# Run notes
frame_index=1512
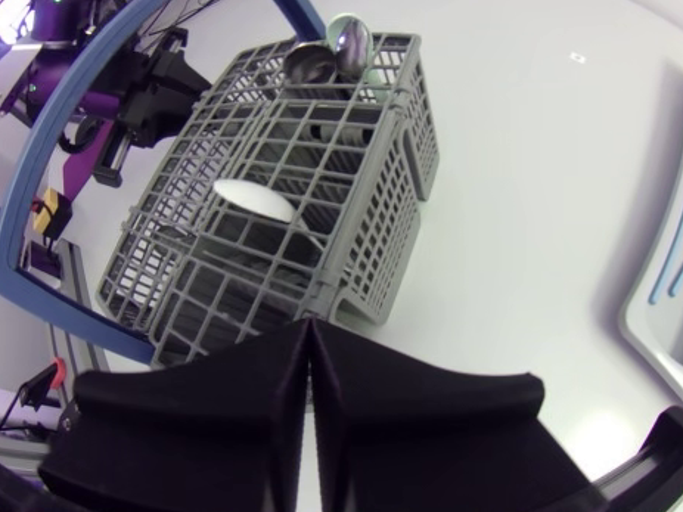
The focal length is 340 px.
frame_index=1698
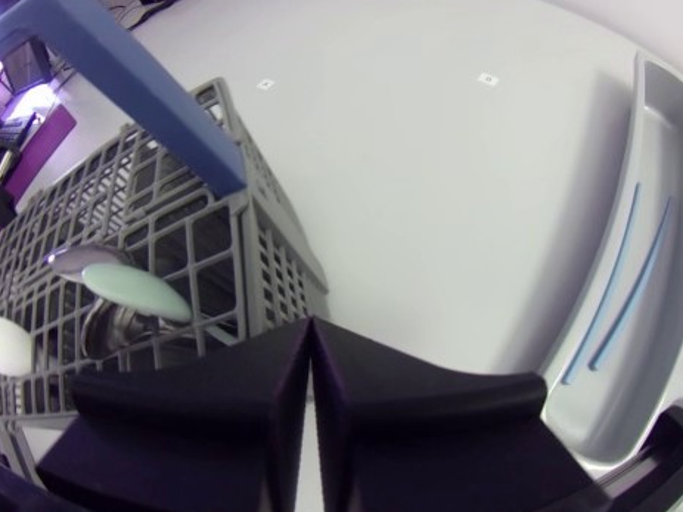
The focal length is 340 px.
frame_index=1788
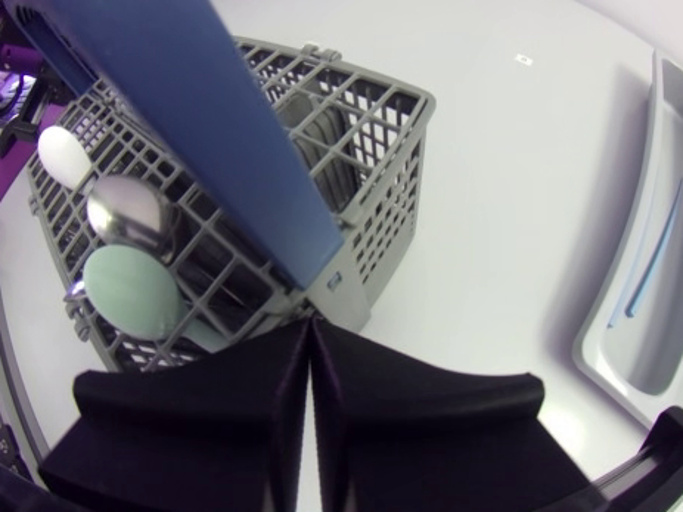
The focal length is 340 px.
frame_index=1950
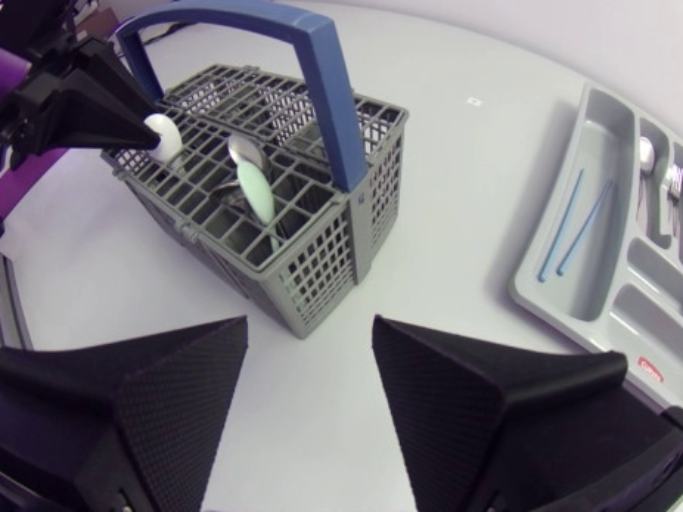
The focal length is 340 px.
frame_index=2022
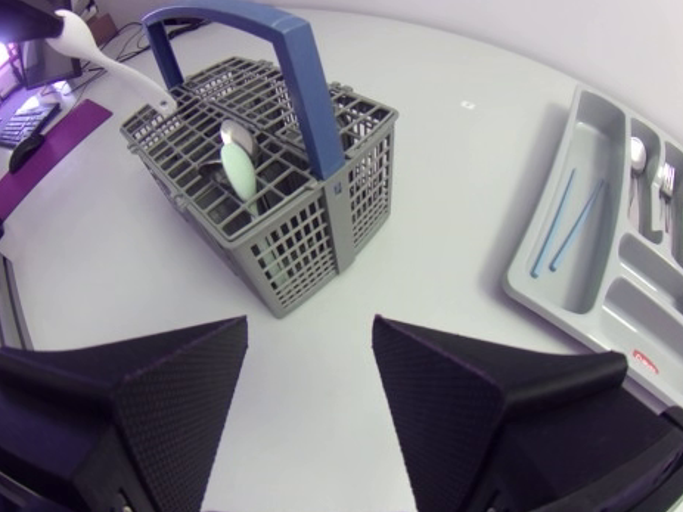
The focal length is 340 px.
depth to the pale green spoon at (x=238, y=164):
17.6 centimetres
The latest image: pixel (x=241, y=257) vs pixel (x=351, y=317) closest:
Pixel (x=241, y=257)
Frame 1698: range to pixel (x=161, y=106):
8.7 centimetres
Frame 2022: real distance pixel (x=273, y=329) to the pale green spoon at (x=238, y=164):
14.5 centimetres
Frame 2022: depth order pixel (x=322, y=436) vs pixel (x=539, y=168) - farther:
Pixel (x=539, y=168)
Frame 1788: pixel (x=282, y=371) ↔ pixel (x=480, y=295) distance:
16.7 centimetres
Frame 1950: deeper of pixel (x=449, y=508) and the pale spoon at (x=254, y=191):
The pale spoon at (x=254, y=191)
